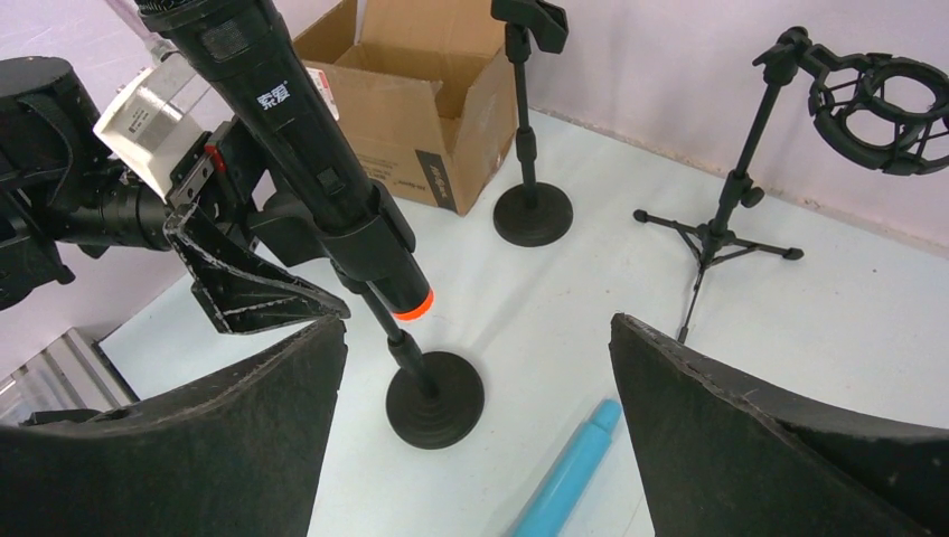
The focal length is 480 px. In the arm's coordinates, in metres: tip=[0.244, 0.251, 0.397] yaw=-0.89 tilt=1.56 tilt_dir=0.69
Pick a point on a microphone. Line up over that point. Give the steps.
Microphone: pixel (228, 34)
Spot straight below the gripper: below the image
Gap right in the image ≈ -0.083 m
Gap up in the image ≈ 0.099 m
Image right, in the arm's axes = (cos(yaw), sin(yaw)) = (cos(-0.89), sin(-0.89)) = (0.629, -0.777)
Image up, in the arm's axes = (-sin(yaw), cos(yaw)) = (0.777, 0.629)
Move = gap right × image right + gap up × image up = -0.083 × (0.629, -0.777) + 0.099 × (0.777, 0.629) = (0.025, 0.127) m
Goal = tip + move = (0.244, 0.251) + (0.025, 0.127) = (0.269, 0.378) m
Distance to move = √(0.025² + 0.127²) = 0.129 m
Lined up before the move (within 0.02 m)? 0.129 ≥ 0.02, so no
